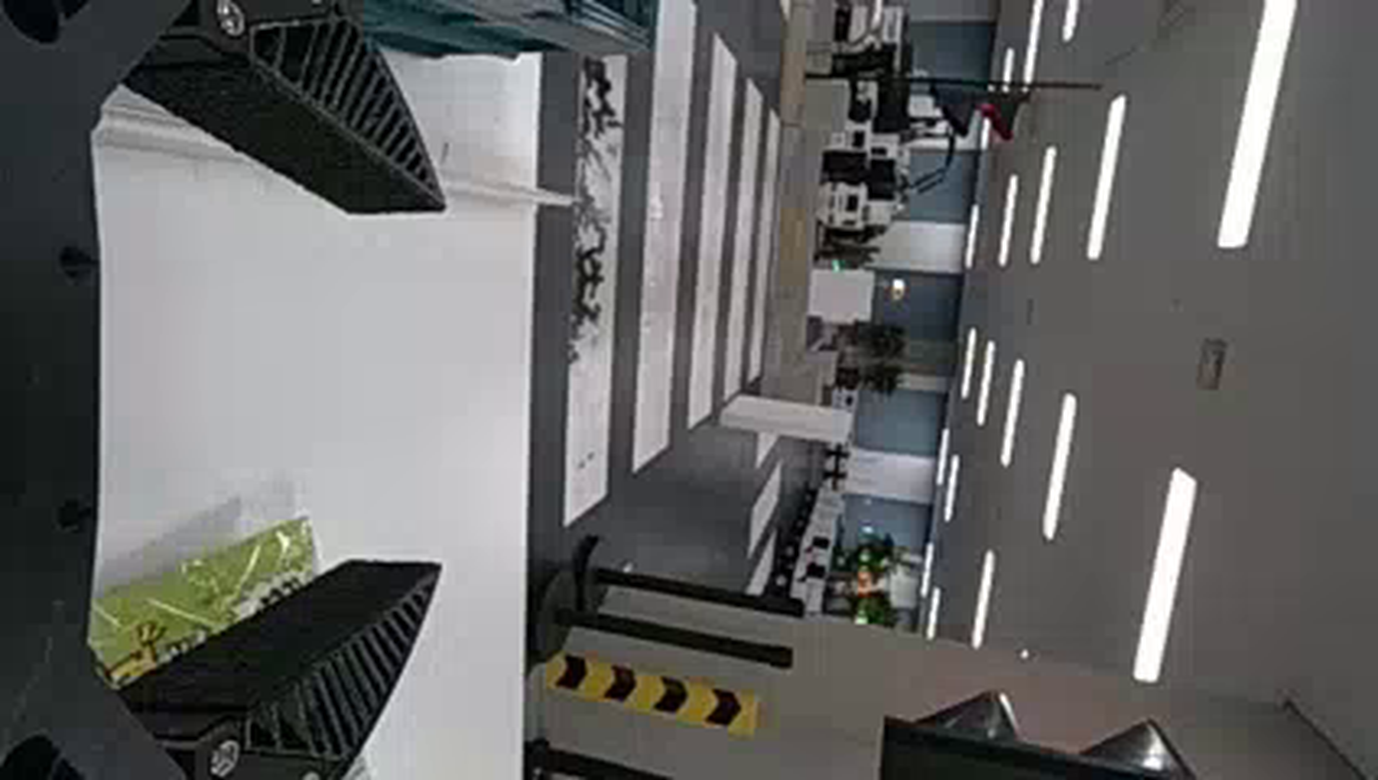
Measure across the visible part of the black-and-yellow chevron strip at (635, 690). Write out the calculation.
Actual size: about 76.3 cm
Endpoints: (546, 671), (755, 717)
Apparent size = sqrt((755 - 546)^2 + (717 - 671)^2) = 214 px
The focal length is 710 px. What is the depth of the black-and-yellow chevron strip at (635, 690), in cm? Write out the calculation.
Depth = focal length * actual size / apparent size = 710 * 76.3 / 214 = 253.1 cm
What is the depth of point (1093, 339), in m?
5.51
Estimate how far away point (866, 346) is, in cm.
1420.0
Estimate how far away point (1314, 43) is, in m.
2.97
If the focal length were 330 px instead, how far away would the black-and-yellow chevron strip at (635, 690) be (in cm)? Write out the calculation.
Depth = focal length * actual size / apparent size = 330 * 76.3 / 214 = 117.7 cm
